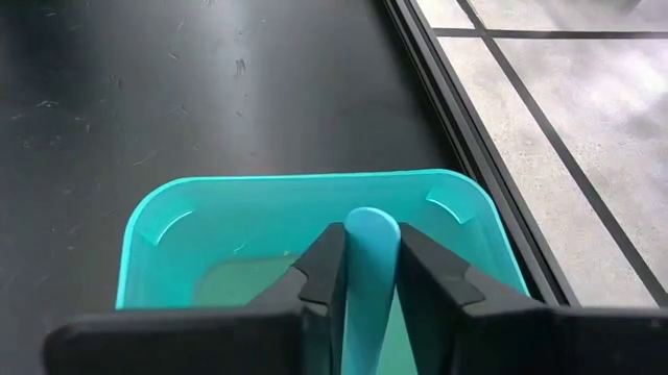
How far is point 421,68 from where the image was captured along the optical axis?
273mm

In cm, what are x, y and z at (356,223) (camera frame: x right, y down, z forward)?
(0.7, 1.0, 9.7)

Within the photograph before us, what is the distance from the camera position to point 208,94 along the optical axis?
0.735ft

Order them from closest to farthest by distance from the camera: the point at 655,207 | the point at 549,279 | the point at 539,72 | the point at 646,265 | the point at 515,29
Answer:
the point at 549,279
the point at 646,265
the point at 655,207
the point at 539,72
the point at 515,29

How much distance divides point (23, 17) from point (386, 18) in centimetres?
27.5

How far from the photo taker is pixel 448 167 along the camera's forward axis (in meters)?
0.233

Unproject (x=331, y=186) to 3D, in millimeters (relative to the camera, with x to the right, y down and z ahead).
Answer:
(0, -1, 134)

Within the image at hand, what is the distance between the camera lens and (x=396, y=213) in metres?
0.151

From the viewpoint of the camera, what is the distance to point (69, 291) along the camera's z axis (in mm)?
152

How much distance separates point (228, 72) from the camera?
23.8 centimetres

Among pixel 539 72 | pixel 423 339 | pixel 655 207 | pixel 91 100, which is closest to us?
pixel 423 339

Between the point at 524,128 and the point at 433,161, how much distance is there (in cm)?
151.8

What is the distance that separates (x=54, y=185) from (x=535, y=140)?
1.685 m

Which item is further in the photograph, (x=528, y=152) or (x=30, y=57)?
(x=528, y=152)

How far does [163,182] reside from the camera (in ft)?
0.613

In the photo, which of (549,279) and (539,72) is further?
(539,72)

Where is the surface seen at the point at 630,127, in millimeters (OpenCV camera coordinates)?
(1470, -304, 1656)

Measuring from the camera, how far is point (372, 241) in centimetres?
9.5

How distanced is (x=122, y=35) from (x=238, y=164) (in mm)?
135

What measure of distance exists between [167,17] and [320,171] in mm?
173

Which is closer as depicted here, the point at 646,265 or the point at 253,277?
the point at 253,277

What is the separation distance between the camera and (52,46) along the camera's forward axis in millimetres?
219

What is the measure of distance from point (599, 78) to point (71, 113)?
237.4 centimetres
